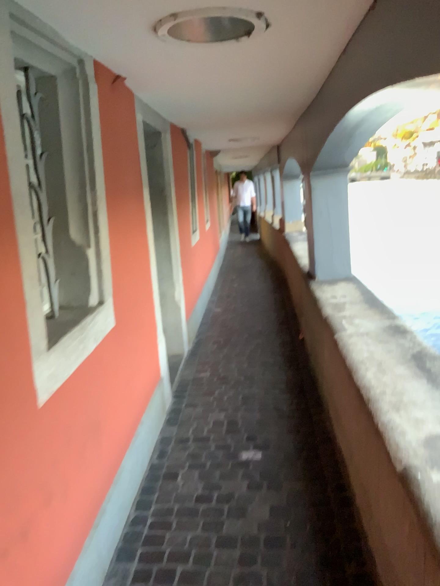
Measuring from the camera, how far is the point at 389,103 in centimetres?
194

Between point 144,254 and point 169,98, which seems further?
point 169,98

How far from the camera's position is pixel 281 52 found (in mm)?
2088

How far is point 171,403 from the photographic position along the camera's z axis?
10.8 ft

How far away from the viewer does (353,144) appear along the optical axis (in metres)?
2.97

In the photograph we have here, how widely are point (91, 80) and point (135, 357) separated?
1.33 m

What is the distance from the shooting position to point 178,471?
2490 millimetres

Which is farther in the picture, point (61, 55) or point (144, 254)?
point (144, 254)

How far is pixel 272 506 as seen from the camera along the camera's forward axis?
2176 mm

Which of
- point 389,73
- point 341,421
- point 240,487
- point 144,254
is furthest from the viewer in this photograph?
point 144,254

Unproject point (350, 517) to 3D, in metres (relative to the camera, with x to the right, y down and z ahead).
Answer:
(0.55, 0.97, 2.06)

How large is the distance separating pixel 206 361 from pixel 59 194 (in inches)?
96.8

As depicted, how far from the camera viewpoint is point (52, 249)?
6.25 ft

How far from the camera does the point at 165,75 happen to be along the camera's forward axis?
2354 mm

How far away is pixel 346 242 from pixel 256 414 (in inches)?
65.3

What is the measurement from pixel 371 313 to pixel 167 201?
6.28ft

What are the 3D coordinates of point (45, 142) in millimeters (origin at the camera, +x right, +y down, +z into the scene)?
(-681, -569, 1929)

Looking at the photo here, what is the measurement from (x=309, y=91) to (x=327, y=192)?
1.10 m

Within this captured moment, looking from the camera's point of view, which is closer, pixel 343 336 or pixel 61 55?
pixel 61 55

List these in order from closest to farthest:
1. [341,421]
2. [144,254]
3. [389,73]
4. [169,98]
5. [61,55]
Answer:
1. [389,73]
2. [61,55]
3. [341,421]
4. [144,254]
5. [169,98]

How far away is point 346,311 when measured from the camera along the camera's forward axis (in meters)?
2.94

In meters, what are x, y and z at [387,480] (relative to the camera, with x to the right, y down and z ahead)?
(0.56, 0.64, 1.62)

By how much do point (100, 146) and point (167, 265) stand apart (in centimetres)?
183
